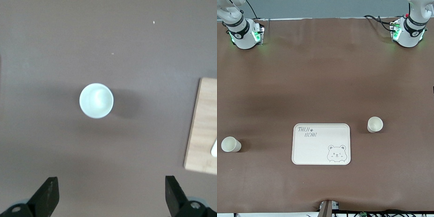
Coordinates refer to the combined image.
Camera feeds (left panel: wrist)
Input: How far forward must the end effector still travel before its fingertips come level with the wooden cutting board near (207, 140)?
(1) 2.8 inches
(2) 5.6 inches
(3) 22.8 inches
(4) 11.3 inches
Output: 4
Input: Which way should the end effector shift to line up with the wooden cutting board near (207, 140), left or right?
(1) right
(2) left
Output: 1
